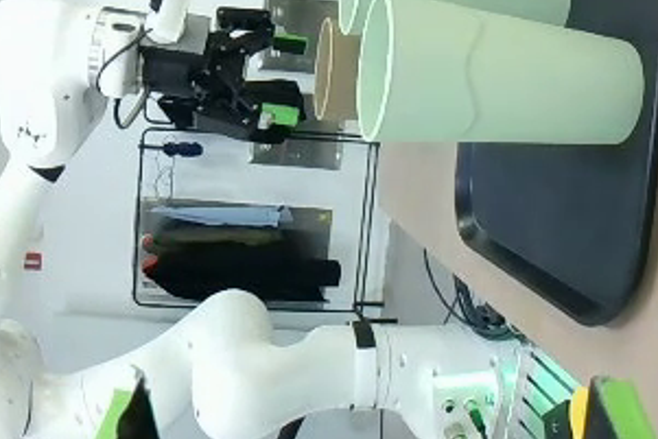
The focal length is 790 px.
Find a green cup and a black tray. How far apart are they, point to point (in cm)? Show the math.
Green cup: at (449, 73), depth ≈ 41.6 cm
Black tray: at (556, 215), depth ≈ 56.0 cm
Difference across the image ≈ 12.5 cm
Depth difference = 56.0 - 41.6 = 14.4 cm
Distance = sqrt(difference across the image^2 + depth difference^2) = sqrt(12.5^2 + 14.4^2) = 19.1 cm
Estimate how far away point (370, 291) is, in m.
4.26
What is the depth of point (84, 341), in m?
4.20
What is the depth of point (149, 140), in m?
4.14
